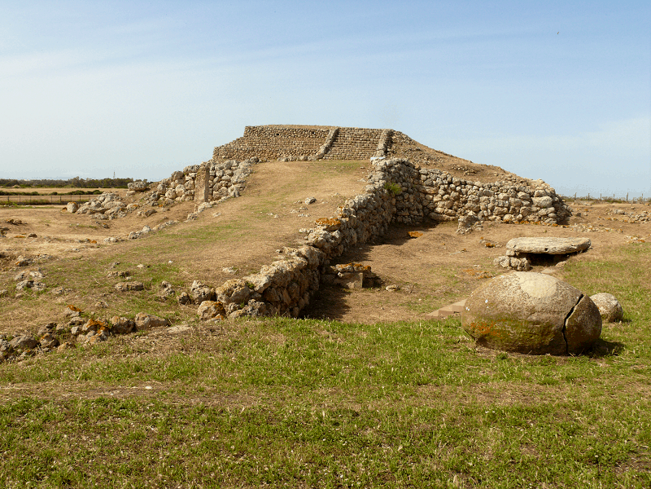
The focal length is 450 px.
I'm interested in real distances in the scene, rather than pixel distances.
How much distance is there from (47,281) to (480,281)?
1295 centimetres

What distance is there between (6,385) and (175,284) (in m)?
4.75

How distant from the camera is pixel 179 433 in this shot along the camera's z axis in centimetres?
564

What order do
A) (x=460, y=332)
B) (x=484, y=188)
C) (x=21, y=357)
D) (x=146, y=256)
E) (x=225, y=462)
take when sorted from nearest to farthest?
(x=225, y=462) → (x=21, y=357) → (x=460, y=332) → (x=146, y=256) → (x=484, y=188)

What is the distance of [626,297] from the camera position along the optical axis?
12.4 m

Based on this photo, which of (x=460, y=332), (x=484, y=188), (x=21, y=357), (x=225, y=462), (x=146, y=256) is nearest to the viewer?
(x=225, y=462)

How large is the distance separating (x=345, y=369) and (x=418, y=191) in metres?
21.2

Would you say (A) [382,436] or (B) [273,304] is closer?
(A) [382,436]

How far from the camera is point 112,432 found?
5625 millimetres

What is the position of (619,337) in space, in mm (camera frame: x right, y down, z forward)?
(6051, 1917, 9289)

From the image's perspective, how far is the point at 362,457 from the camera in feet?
17.4

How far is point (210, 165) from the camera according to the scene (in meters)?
27.4

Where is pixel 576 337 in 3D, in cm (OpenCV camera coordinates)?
(453, 166, 814)

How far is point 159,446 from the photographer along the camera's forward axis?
17.8 ft

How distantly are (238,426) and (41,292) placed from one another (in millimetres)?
7236

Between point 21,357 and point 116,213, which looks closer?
point 21,357

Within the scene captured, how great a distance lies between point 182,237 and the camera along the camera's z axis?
16.4m

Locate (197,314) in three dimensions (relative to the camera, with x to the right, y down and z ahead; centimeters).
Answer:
(-286, 155, 1008)

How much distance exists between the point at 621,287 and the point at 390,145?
22.1 metres

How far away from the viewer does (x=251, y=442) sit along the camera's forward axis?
5488 millimetres

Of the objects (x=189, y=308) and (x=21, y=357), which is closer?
(x=21, y=357)

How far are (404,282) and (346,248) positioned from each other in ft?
12.3

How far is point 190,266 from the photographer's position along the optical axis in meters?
12.6
